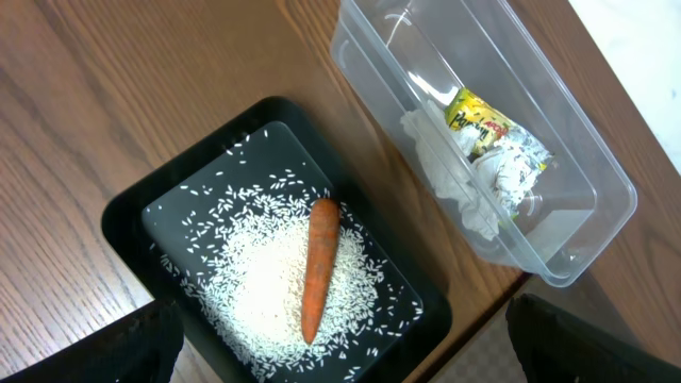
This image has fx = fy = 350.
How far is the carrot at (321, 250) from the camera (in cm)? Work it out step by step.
True size ≈ 12.6 cm
Edges: (314, 338), (326, 199)
Size in the image = sqrt((326 - 314)^2 + (338 - 199)^2) = 140 px
Depth = focal length * true size / size in the image = 350 * 12.6 / 140 = 31.5 cm
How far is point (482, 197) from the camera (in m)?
0.281
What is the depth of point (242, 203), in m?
0.322
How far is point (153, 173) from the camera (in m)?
0.292
